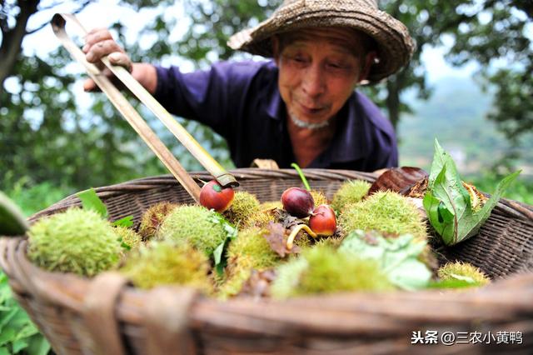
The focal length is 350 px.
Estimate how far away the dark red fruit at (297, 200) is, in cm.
31.5
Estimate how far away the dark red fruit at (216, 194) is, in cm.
31.8
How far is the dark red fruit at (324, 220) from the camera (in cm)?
30.4
